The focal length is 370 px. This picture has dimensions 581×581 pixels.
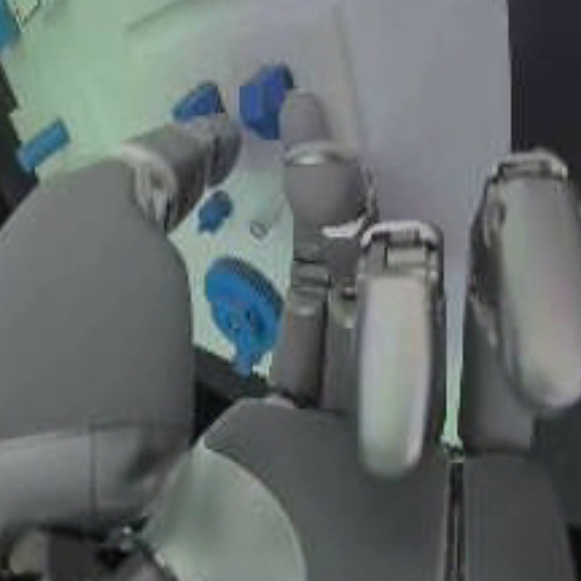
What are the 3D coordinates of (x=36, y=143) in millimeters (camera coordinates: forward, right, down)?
(194, -166, -71)

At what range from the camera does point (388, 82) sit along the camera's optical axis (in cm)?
10.6

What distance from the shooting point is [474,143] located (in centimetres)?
10.5

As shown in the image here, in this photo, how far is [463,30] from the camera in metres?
0.087

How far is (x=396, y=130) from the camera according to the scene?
0.376ft

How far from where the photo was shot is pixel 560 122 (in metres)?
0.089

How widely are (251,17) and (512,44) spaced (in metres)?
0.087

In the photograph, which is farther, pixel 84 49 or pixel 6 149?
pixel 6 149

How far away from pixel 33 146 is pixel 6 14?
8.9 cm

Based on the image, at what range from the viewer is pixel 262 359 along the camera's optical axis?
0.263 m

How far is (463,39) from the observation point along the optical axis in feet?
0.289

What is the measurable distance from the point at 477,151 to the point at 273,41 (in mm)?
75

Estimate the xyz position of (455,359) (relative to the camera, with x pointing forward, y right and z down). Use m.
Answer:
(0.164, 0.077, 0.028)

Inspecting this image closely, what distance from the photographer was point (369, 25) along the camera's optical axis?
98 millimetres

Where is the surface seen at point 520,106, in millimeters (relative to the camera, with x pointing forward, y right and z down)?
(92, 70, -40)

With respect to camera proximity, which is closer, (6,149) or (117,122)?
(117,122)

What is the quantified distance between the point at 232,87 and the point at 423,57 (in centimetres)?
7.3

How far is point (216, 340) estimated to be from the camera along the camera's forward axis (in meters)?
0.290

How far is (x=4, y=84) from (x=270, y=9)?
32.2 cm

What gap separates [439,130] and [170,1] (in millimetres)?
107
